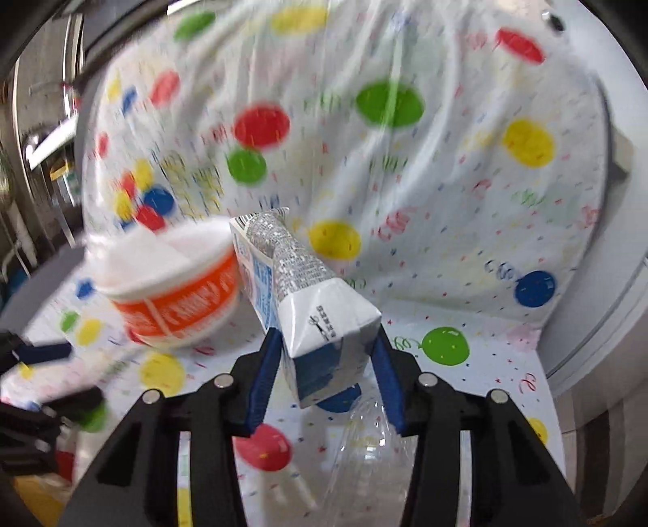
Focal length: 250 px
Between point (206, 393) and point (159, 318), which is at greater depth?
point (159, 318)
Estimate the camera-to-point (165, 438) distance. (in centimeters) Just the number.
5.1
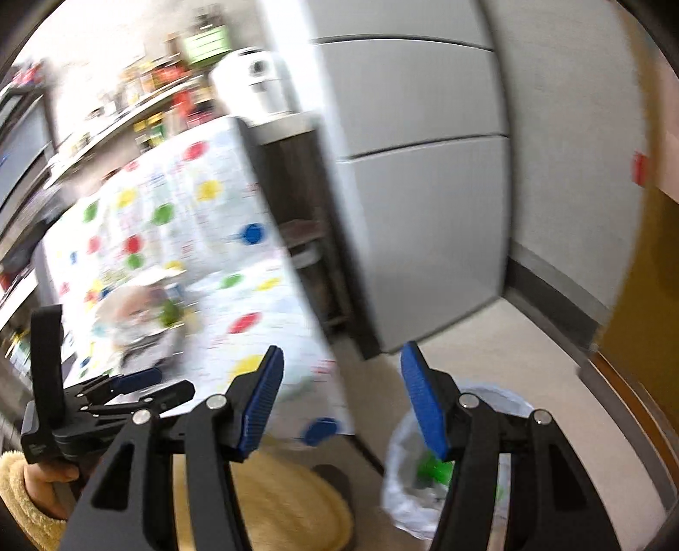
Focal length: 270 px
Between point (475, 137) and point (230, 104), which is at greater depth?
point (230, 104)
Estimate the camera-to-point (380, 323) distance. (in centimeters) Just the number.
73.8
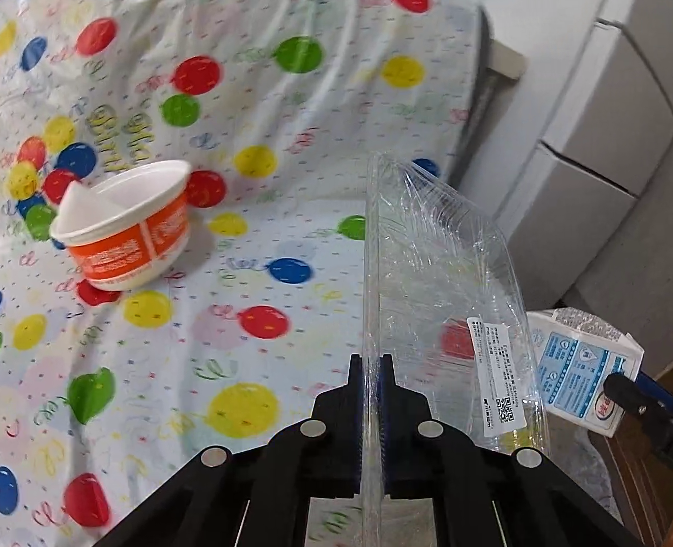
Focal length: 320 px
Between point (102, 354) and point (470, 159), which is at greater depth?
point (470, 159)
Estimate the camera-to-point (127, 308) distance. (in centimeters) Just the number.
22.6
